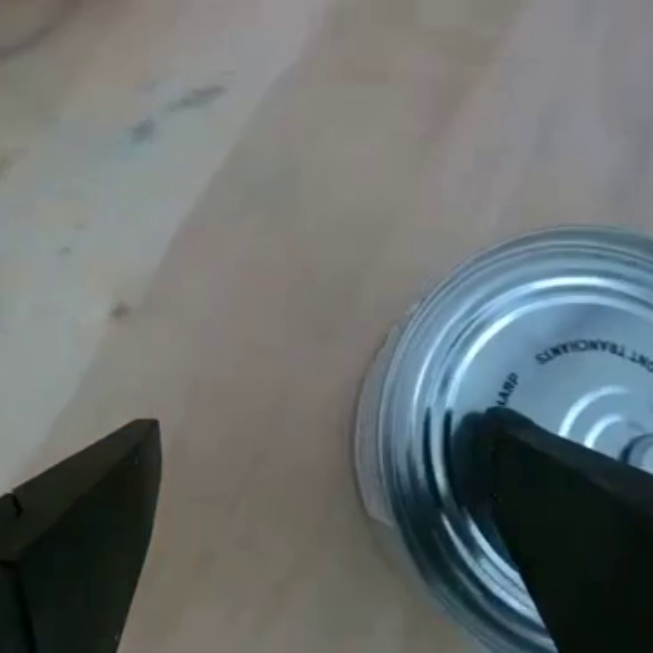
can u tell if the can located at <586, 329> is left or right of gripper right
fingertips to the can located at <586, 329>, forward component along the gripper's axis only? 8 mm
